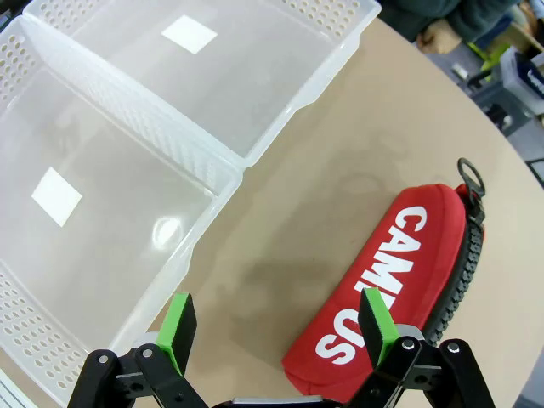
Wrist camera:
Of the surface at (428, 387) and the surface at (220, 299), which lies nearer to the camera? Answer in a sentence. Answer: Of the surface at (428, 387) and the surface at (220, 299), the one in front from the camera's view is the surface at (428, 387).
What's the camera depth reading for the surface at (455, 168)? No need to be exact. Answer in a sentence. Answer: The surface at (455, 168) sits 306 millimeters from the camera.
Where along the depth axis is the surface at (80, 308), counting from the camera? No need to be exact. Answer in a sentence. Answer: Relative to the camera, the surface at (80, 308) sits at a depth of 225 millimeters.
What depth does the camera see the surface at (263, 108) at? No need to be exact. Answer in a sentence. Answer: From the viewpoint of this photo, the surface at (263, 108) is 276 millimeters away.
